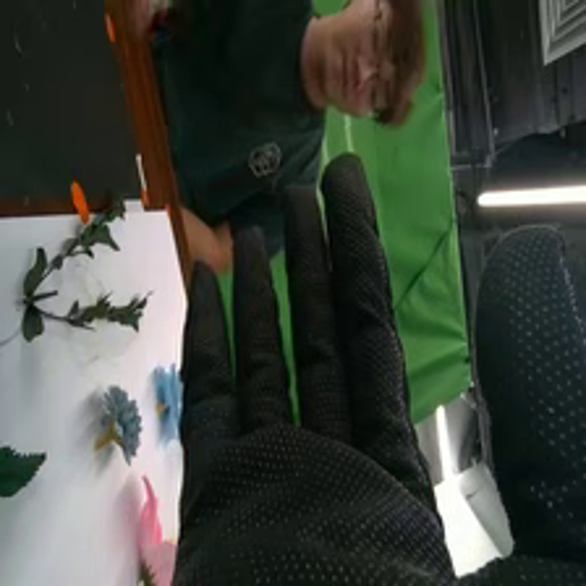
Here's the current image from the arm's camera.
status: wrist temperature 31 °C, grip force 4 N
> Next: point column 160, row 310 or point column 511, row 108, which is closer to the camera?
point column 160, row 310
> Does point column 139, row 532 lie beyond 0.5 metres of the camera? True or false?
false
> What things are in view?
artificial flowers, leafy stem, white table, person, green backdrop, lights
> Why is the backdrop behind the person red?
The backdrop behind the person is green, not red.
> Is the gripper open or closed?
open
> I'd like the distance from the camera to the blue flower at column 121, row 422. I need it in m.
0.217
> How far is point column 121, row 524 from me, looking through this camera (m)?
0.226
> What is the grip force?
4 N
